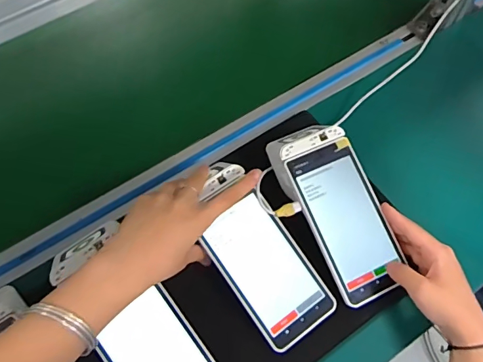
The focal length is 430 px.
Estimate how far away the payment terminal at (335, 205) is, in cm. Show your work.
Endpoints: (298, 130), (381, 295)
Physical size ≈ 20.5 cm
Apparent size = √((381 - 298)² + (295 - 130)²) = 185 px
Distance = focal length · physical size / apparent size = 430 · 20.5 / 185 = 47.6 cm
